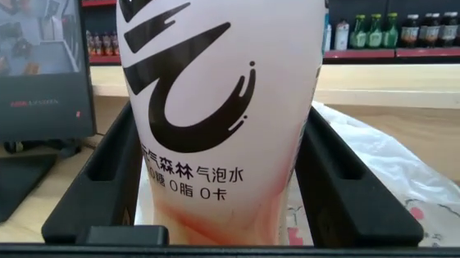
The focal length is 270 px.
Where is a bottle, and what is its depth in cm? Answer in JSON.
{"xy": [409, 27], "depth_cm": 148.2}
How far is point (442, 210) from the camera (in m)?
0.231
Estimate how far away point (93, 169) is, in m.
0.086
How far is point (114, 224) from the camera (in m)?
0.072
